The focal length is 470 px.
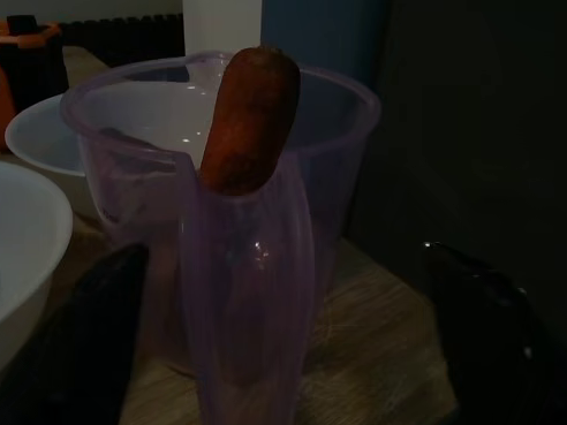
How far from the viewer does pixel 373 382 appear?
223mm

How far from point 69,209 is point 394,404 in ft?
0.573

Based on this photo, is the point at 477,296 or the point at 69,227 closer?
the point at 477,296

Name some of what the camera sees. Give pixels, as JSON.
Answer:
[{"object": "purple cup", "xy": [235, 237]}, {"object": "carrot", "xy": [249, 118]}]

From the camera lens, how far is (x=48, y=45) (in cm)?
38.4

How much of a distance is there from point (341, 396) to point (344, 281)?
8.3 cm

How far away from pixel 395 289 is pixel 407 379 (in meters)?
0.066

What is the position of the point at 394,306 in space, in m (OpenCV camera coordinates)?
(0.063, 0.054, 0.269)

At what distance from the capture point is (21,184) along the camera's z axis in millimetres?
236

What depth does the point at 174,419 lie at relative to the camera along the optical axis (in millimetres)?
196

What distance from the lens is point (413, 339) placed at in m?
0.249

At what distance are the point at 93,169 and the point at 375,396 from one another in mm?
157

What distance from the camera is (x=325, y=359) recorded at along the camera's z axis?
233 millimetres

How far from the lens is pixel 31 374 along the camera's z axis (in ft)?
0.214

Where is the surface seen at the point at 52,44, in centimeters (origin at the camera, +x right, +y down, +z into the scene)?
(-19.8, -14.4, 39.2)

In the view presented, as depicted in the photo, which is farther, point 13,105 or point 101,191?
point 13,105

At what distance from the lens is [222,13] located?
484 mm
